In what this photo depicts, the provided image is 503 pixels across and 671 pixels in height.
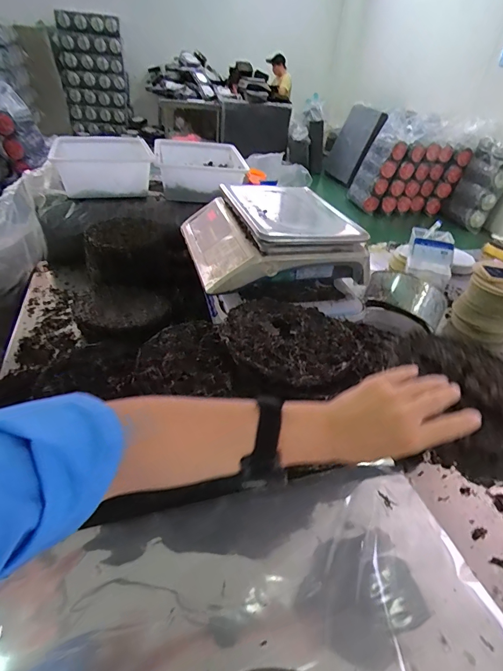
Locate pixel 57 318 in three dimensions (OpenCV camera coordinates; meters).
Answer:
(-0.436, -0.039, 0.879)

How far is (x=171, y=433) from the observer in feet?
1.077

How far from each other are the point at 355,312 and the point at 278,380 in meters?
0.333

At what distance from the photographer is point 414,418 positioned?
1.159 ft

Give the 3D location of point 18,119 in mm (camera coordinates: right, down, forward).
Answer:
(-1387, -1285, 2326)

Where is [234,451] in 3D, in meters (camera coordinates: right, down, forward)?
(-0.015, 0.101, 0.342)

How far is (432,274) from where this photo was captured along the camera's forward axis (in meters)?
1.199

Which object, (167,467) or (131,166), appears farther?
(131,166)

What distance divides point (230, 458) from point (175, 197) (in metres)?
0.974

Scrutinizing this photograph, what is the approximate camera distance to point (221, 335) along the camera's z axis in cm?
55.0

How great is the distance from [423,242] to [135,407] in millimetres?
1186

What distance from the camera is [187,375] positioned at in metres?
0.523

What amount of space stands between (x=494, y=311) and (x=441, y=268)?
0.877 feet

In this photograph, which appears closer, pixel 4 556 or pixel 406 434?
pixel 4 556

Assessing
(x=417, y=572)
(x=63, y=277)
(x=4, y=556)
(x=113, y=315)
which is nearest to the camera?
(x=4, y=556)

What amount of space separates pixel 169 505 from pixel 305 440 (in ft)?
0.987

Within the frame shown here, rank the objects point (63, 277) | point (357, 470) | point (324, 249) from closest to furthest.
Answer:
point (357, 470)
point (324, 249)
point (63, 277)

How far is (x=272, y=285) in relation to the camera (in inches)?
30.69

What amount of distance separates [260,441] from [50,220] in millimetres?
955

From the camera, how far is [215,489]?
566 millimetres

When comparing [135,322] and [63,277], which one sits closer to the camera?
[135,322]

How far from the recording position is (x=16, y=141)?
7.666 ft

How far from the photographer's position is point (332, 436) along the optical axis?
0.356 m
